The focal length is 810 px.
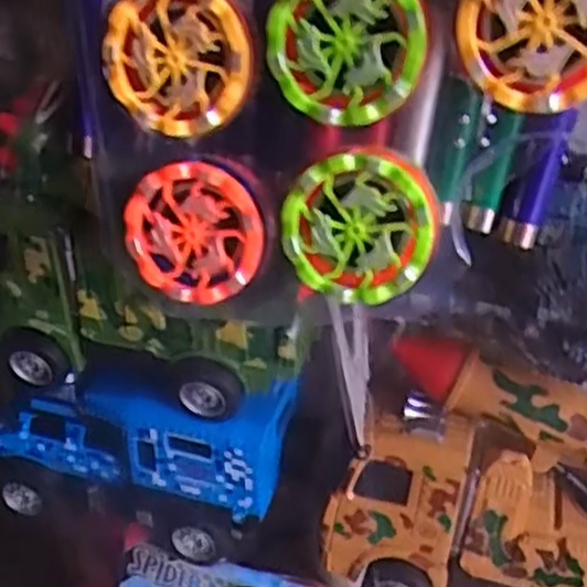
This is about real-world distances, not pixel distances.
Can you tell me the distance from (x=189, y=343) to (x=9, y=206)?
0.09 m

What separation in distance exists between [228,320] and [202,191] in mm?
74

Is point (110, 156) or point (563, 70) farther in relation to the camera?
point (110, 156)

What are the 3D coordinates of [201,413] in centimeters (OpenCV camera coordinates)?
(-3.7, 4.8, 32.4)

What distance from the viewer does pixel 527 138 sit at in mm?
239

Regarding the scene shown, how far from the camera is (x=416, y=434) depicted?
12.47 inches

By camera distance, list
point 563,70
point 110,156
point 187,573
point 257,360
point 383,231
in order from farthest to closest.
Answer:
point 187,573 → point 257,360 → point 110,156 → point 383,231 → point 563,70

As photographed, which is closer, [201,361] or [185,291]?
[185,291]

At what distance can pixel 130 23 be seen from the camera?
0.23m

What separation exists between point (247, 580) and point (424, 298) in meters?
0.18

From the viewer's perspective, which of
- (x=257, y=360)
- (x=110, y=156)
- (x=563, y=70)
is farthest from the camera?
(x=257, y=360)

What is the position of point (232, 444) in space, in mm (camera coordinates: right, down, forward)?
(-25, 61, 326)

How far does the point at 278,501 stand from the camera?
426mm

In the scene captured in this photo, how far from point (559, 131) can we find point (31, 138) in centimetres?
17.2

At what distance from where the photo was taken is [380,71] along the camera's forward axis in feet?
0.70

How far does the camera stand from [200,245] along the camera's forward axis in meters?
0.24

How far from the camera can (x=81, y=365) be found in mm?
340

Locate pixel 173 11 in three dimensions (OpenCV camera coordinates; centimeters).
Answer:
(-3.3, -7.9, 22.8)

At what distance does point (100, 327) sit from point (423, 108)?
6.01 inches

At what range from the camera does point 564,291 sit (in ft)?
0.83

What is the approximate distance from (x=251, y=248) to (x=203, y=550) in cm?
18.3

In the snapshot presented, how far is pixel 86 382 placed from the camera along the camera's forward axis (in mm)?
346

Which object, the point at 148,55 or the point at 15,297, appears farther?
the point at 15,297
